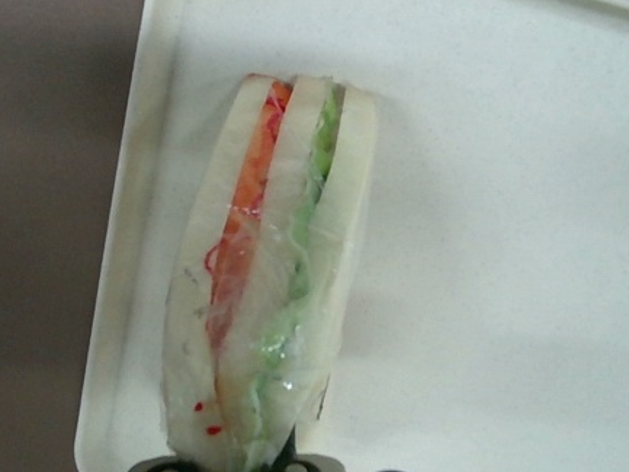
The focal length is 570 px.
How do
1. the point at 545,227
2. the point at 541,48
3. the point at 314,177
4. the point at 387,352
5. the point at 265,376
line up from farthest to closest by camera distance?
the point at 387,352 → the point at 545,227 → the point at 541,48 → the point at 314,177 → the point at 265,376

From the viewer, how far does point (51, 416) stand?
0.869ft

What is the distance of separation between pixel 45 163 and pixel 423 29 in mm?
157

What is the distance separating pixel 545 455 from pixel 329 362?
0.525ft

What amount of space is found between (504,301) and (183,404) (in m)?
0.15

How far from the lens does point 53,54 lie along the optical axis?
21.2 cm

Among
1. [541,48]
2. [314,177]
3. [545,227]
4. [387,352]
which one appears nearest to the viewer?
[314,177]

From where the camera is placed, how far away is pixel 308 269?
5.84 inches

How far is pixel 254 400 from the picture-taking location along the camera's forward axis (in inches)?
5.15

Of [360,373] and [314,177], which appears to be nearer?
[314,177]

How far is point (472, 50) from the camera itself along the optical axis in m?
0.20

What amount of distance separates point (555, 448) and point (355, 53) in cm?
19.3

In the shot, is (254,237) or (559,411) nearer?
(254,237)

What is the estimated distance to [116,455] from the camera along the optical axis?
265 millimetres

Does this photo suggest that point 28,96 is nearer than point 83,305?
Yes

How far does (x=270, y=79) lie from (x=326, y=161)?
1.83 inches

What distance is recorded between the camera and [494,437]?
25.3cm

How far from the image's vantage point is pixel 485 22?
19.9 centimetres

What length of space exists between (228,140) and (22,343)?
153mm

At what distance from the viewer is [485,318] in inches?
9.25

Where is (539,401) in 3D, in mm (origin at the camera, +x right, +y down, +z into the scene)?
(98, 72, 246)

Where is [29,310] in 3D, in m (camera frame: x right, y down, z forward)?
(-0.124, 0.032, 0.248)

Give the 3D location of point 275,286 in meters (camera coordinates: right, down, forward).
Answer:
(-0.010, 0.013, 0.143)
